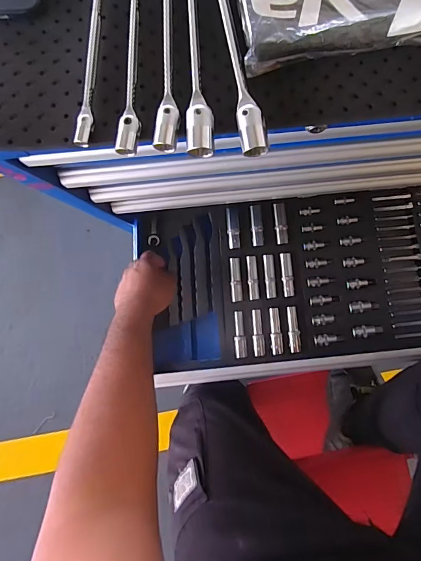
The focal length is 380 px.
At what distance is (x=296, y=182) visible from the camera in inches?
26.16

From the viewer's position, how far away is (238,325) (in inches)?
27.73

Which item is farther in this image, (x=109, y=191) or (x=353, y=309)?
(x=353, y=309)

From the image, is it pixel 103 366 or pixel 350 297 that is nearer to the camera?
pixel 103 366

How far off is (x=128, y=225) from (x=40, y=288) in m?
0.82

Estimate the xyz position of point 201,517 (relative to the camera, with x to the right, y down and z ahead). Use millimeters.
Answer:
(-5, 281, 546)

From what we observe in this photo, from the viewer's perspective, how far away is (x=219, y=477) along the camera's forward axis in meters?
0.57

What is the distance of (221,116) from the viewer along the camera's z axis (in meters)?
0.32

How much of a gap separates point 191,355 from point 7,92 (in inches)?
19.97

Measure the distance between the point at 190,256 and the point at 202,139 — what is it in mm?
429

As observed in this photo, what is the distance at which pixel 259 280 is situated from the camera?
2.303 ft

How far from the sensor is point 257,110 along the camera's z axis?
0.972ft

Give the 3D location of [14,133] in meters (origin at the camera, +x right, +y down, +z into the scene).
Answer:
(-0.168, -0.130, 0.338)

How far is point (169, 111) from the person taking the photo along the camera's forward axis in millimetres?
307

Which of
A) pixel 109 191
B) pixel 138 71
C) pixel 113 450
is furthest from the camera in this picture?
pixel 109 191

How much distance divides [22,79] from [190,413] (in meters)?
0.54

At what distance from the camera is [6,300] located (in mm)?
1419

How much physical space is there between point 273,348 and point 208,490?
0.741ft

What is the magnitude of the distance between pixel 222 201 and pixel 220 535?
0.46 metres

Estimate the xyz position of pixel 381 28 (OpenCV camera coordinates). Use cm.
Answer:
(15.0, -22.2, 28.3)

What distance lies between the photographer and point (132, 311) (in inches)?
20.92

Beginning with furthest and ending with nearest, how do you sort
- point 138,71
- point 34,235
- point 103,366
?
point 34,235 > point 103,366 > point 138,71

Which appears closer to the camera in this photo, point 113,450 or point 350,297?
point 113,450
